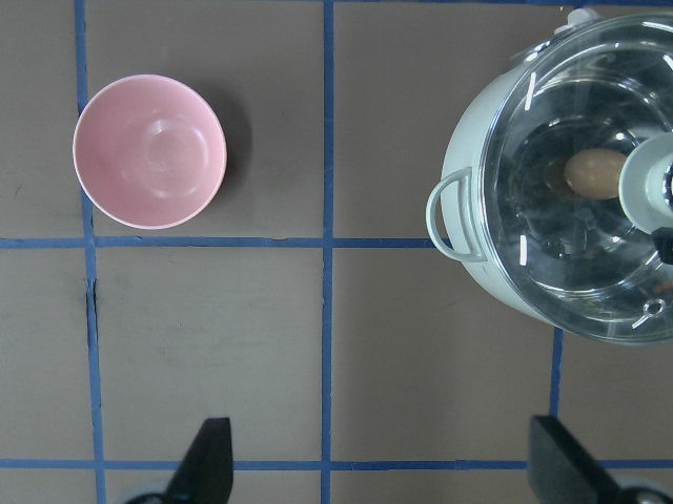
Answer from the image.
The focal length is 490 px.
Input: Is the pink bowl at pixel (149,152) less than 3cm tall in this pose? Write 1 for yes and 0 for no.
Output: 0
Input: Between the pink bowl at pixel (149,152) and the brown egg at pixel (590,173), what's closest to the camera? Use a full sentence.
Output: Measured from the camera, the closer of the pink bowl at pixel (149,152) and the brown egg at pixel (590,173) is the brown egg.
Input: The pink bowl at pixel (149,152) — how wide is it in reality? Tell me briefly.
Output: Width-wise, the pink bowl at pixel (149,152) comes in at 13.4cm.
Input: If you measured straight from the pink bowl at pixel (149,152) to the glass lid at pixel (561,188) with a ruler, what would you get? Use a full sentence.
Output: The real-world distance between the pink bowl at pixel (149,152) and the glass lid at pixel (561,188) is approximately 39.3cm.
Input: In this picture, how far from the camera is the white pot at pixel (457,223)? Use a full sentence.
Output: In this image, the depth of the white pot at pixel (457,223) is roughly 40.1cm.
